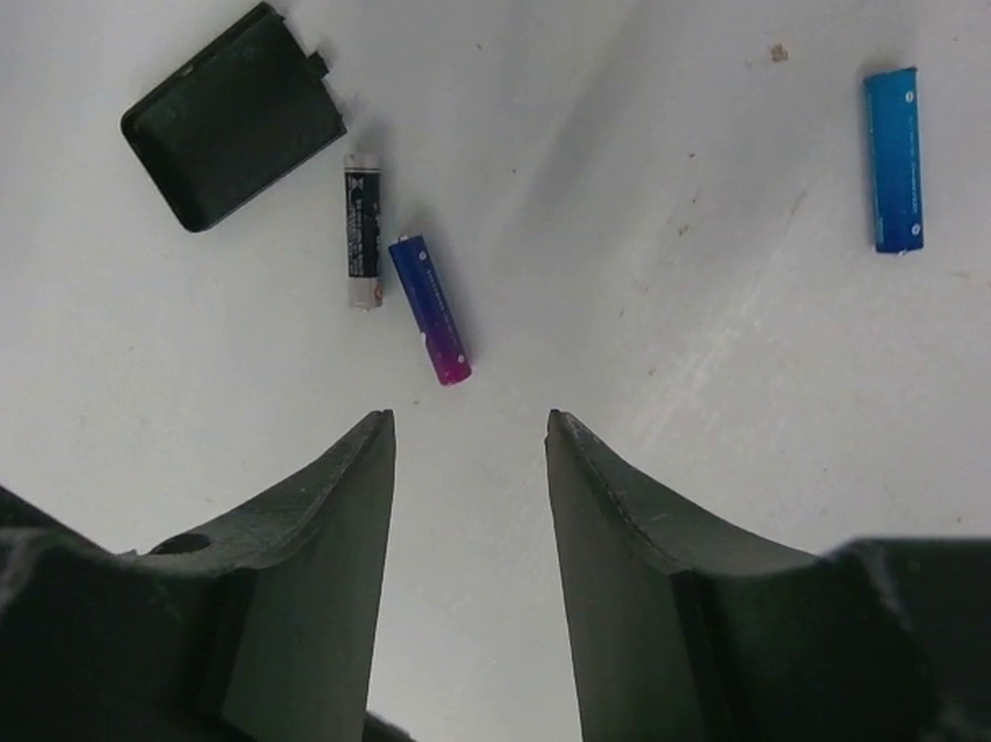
If you want to line up with the bluish-purple battery at <429, 308>, is it a left or a right move?
left

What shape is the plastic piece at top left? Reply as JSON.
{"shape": "rectangular"}

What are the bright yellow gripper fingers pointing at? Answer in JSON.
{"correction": "The gripper fingers are dark grey or black, not bright yellow."}

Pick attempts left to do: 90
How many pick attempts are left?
There are 90 pick attempts left.

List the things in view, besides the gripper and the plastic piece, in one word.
Batteries

Work out how far left or right the blue battery at <893, 158> is from the claw. Measure in millimetres.
102 right

